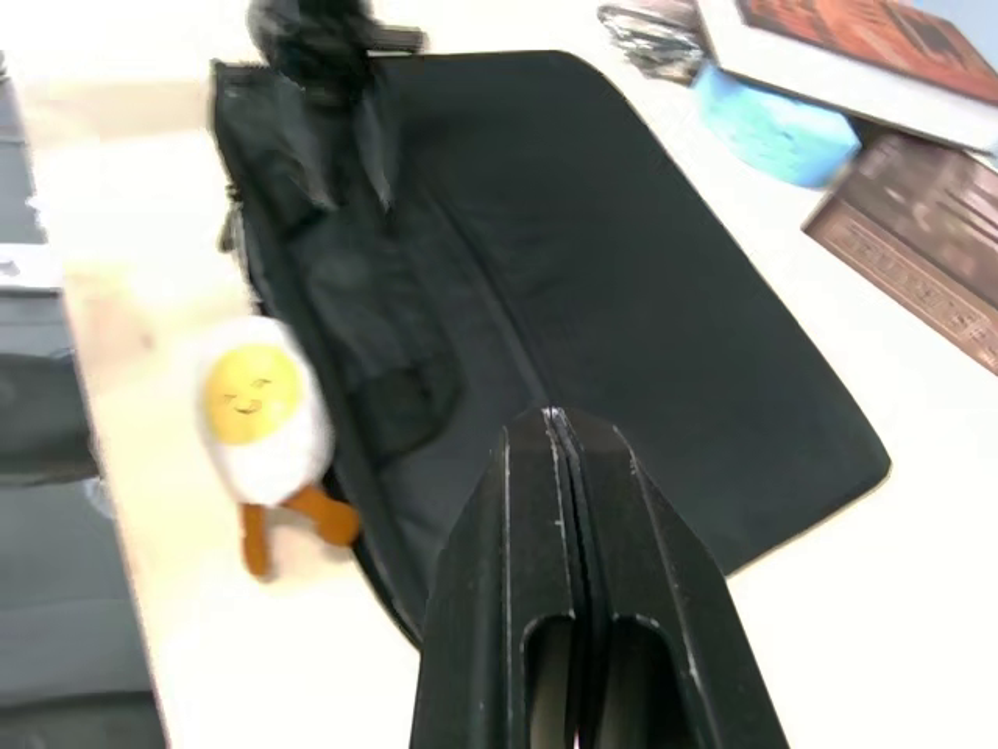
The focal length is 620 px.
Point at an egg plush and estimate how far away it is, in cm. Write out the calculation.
Position in the image: (268, 433)
Edge pixels: (213, 459), (329, 420)
Size in pixels = √((329 − 213)² + (459 − 420)²) = 122 px
Actual size ≈ 5.1 cm
Depth = focal length × actual size / size in pixels = 620 × 5.1 / 122 = 25.9 cm
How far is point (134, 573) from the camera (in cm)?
23.6
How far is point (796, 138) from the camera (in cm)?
47.2
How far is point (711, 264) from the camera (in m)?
0.369
